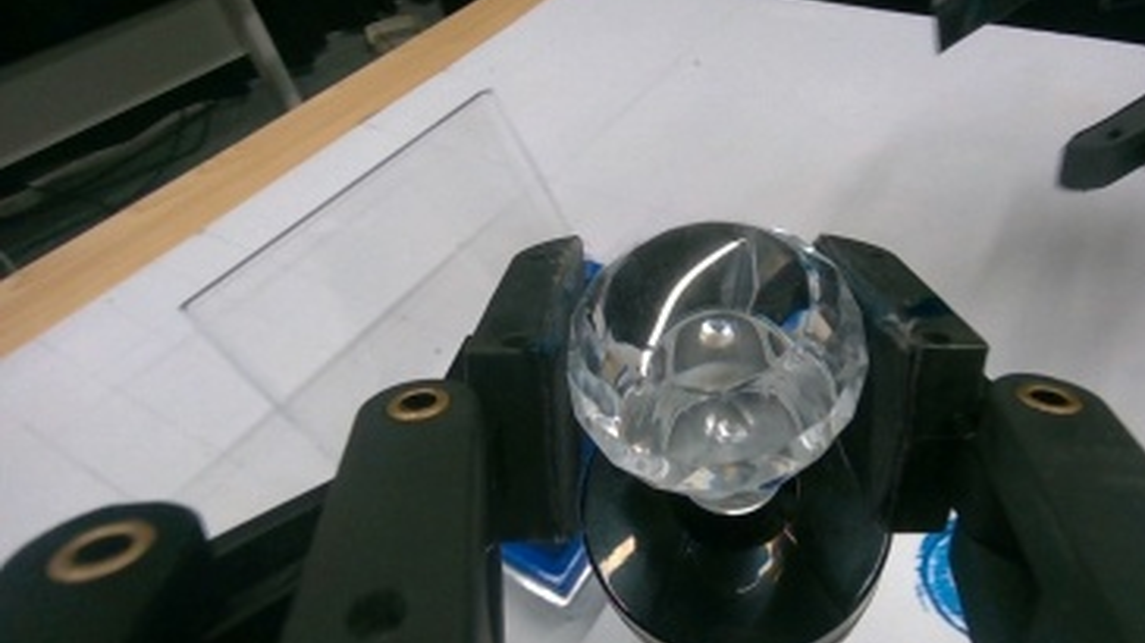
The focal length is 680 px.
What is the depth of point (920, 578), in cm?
22.0
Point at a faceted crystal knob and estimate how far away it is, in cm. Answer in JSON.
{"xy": [716, 352], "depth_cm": 9.2}
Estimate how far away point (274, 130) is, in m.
0.473
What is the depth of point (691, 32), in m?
0.494
